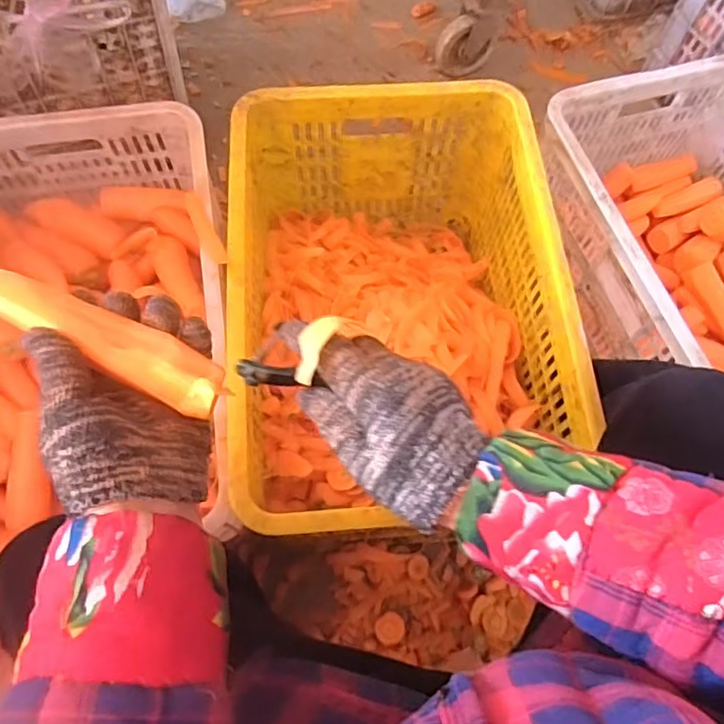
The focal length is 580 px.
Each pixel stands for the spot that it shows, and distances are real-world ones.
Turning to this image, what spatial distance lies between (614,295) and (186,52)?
3.115 feet

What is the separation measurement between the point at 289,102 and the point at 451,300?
321 millimetres

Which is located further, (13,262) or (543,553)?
(13,262)

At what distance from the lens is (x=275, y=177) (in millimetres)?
841

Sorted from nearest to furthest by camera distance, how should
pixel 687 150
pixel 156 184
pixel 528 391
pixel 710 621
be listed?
1. pixel 710 621
2. pixel 528 391
3. pixel 156 184
4. pixel 687 150

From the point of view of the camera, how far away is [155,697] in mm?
244

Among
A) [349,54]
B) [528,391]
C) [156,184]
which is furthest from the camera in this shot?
[349,54]

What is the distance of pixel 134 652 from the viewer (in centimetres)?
24.7

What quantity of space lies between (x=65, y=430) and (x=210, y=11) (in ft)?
3.880

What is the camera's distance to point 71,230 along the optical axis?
2.489ft

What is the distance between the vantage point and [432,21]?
117.9 centimetres

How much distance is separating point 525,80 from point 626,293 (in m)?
0.648

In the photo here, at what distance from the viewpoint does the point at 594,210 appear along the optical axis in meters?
0.704

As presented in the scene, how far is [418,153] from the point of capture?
81.7 cm

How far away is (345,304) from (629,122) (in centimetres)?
49.9

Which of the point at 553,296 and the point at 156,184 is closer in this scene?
the point at 553,296

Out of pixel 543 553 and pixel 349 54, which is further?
pixel 349 54

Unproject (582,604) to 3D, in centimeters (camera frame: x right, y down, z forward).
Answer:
(10.5, 11.5, 27.5)

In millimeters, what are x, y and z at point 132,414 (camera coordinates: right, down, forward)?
(-126, 29, 319)

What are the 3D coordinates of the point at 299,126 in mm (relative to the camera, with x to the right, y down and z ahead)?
(-83, -310, 761)

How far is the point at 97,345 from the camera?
318 millimetres

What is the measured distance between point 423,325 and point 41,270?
46.8 cm

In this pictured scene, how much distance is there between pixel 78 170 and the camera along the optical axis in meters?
0.776
